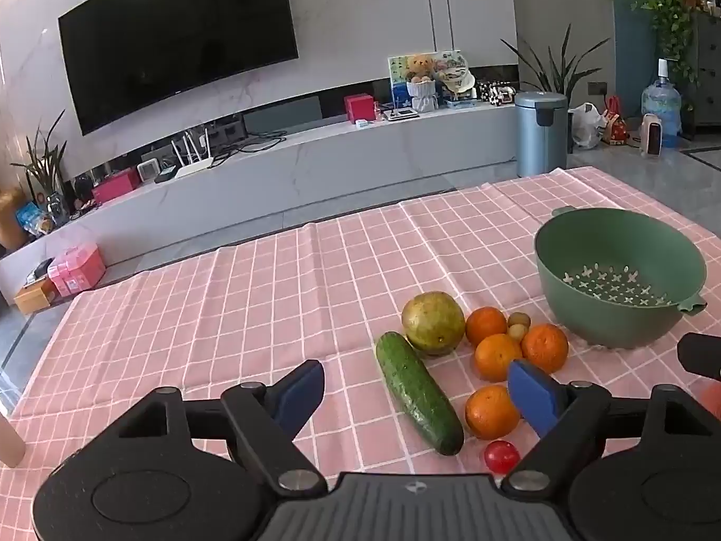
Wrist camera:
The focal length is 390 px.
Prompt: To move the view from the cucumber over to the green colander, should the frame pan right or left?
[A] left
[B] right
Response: B

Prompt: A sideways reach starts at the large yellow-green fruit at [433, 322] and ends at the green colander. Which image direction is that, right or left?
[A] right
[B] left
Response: A

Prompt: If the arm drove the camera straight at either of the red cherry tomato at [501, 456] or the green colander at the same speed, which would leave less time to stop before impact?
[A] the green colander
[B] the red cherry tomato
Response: B

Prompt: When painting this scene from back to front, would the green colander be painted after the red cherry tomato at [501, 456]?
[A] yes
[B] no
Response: B

